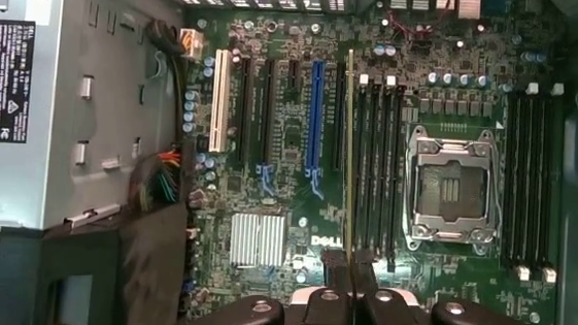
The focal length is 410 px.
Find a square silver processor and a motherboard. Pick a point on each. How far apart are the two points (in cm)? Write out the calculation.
Square silver processor: pixel (449, 173), depth ≈ 33.5 cm
Motherboard: pixel (393, 133), depth ≈ 34.0 cm
Offset across the image ≈ 5.7 cm
Depth offset = 34.0 − 33.5 = 0.5 cm
Straight-line distance = √(offset across the image² + depth offset²) = √(5.7² + 0.5²) = 5.7 cm
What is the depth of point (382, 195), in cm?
33.8
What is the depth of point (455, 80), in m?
0.34
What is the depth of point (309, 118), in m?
0.34
